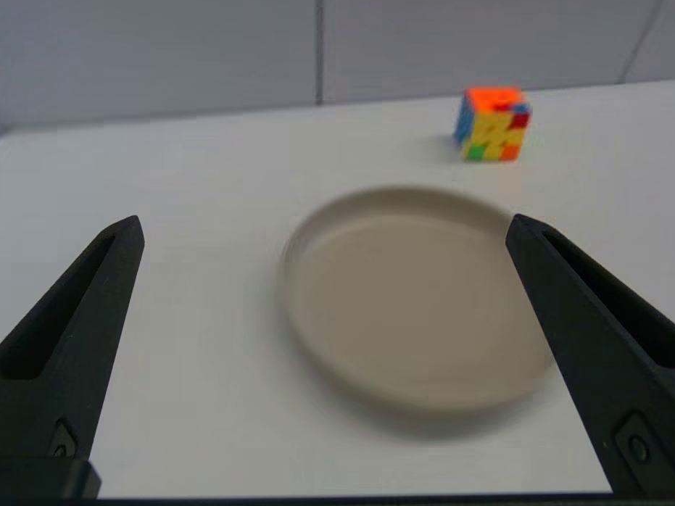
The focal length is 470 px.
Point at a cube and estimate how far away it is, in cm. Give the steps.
Location: (494, 119)
Edge pixels: (492, 88), (492, 160)
Apparent size = 160 − 88 = 72 px
True size ≈ 7.4 cm
Distance from the camera = focal length × true size / apparent size = 470 × 7.4 / 72 = 48.3 cm
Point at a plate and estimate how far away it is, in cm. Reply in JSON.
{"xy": [413, 318], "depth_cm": 34.6}
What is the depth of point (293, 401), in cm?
30.6
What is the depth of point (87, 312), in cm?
8.5
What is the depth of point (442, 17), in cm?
54.0
